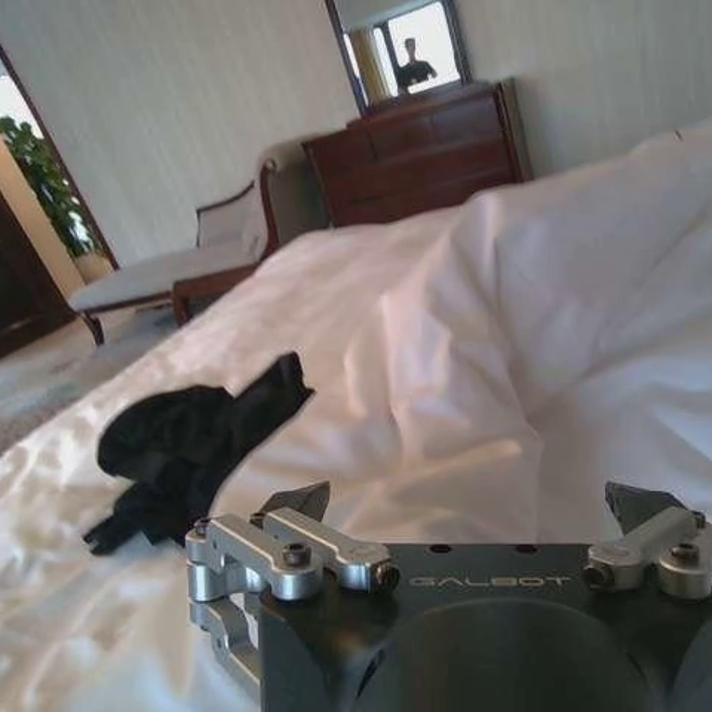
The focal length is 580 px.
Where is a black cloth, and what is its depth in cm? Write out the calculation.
Pixel: (413, 73)
Opposite edges: (396, 80), (430, 66)
Size in the image = √((430 - 396)² + (80 - 66)²) = 37 px
Real size ≈ 21.7 cm
Depth = focal length · real size / size in the image = 580 · 21.7 / 37 = 340.2 cm
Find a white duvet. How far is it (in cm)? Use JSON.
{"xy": [677, 318], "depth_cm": 43.7}
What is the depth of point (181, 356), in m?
1.14
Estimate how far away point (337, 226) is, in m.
3.43
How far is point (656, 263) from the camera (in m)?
0.43
